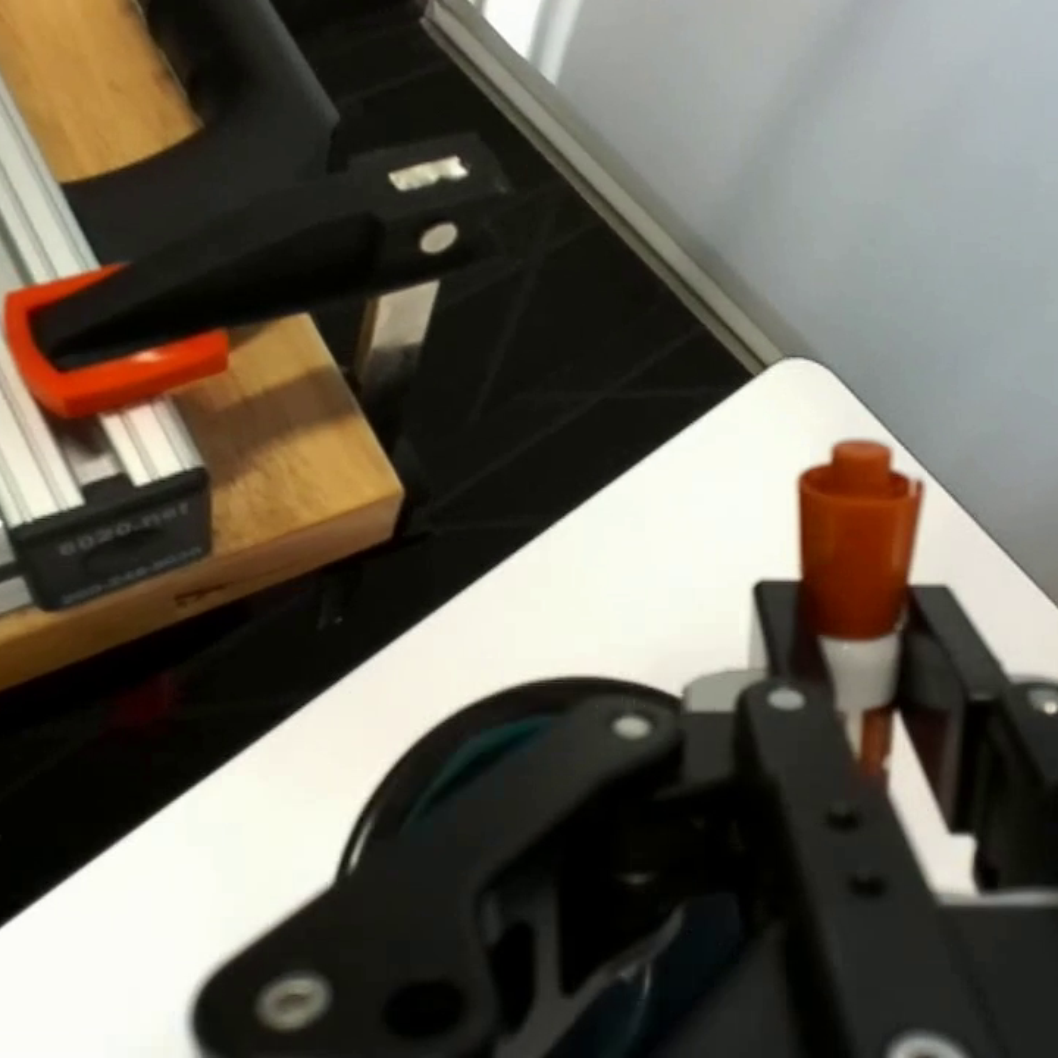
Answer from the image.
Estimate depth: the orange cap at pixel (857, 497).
6.6 inches
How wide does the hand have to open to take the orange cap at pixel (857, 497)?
0.7 inches
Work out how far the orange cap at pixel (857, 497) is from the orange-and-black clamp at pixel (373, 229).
5.0 inches
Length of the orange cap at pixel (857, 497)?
1.2 inches
